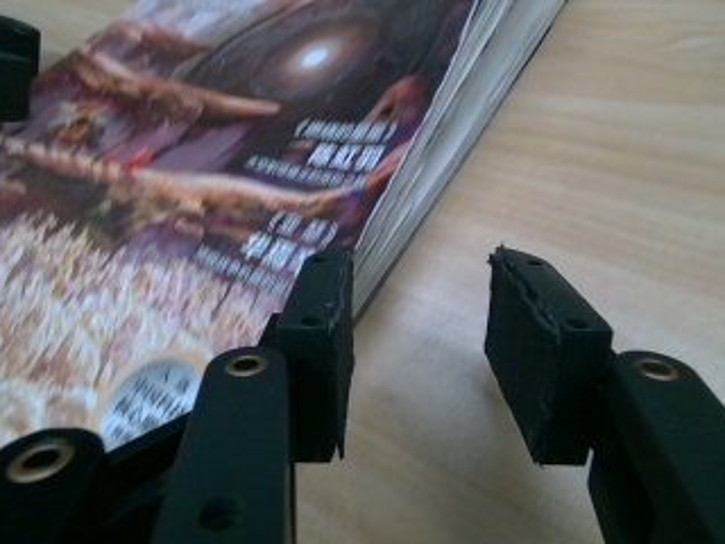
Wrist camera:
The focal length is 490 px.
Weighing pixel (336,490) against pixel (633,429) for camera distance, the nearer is pixel (633,429).
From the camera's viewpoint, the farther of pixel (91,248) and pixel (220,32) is pixel (220,32).
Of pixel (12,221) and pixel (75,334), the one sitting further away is pixel (12,221).
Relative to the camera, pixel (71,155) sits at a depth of 0.176 m.
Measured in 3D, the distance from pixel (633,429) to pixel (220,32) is 0.211 m.
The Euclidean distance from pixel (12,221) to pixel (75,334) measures 0.058 m.
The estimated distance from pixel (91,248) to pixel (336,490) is 0.101 m.
